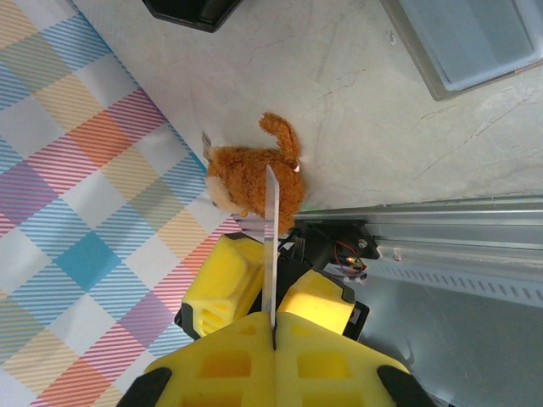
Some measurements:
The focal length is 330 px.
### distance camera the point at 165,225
About 28.8 in

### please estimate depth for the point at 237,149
About 20.0 in

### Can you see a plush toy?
Yep

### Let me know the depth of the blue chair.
Blue chair not found

